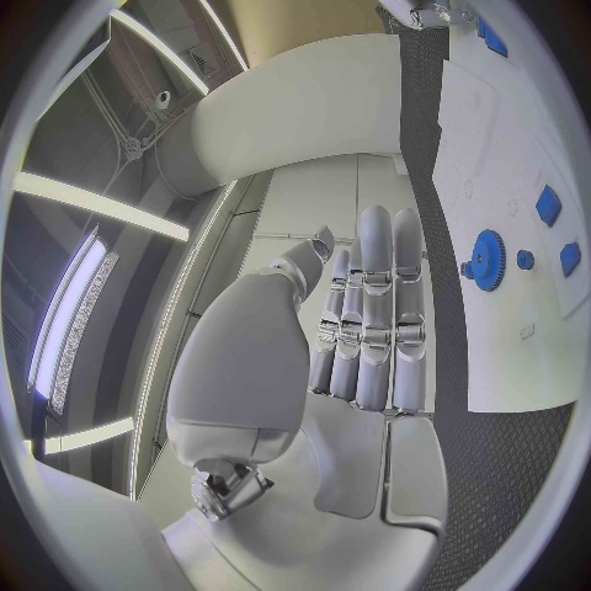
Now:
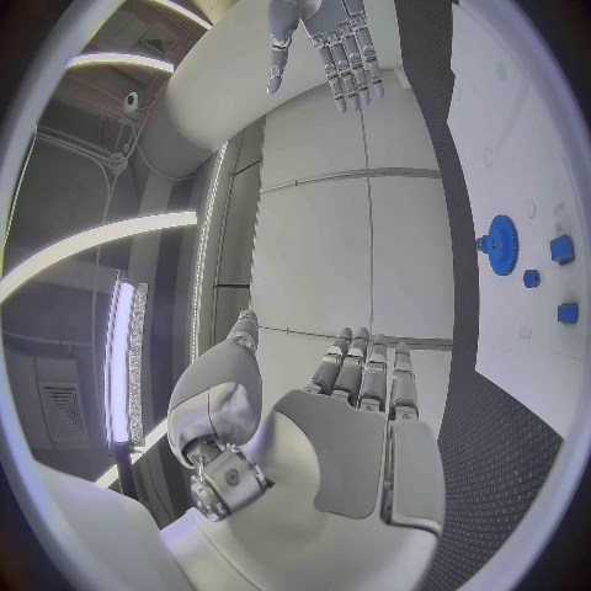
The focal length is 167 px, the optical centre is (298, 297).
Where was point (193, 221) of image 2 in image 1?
[185, 238]
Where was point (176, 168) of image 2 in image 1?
[184, 183]
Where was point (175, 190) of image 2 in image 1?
[176, 204]
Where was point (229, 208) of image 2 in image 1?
[221, 244]
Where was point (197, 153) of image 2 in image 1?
[206, 179]
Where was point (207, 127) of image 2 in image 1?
[221, 158]
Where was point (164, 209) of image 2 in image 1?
[161, 215]
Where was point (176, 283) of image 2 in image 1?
[151, 292]
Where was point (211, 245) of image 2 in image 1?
[195, 271]
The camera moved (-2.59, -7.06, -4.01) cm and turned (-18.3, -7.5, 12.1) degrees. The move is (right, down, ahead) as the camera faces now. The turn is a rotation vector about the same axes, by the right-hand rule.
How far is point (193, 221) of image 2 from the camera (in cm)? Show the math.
Same point in image 1: (185, 238)
Lens distortion: too large to triangulate
Estimated depth ≈ 126.0 cm
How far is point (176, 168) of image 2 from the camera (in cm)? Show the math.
Same point in image 1: (184, 183)
Lens distortion: too large to triangulate
Estimated depth ≈ 135.3 cm
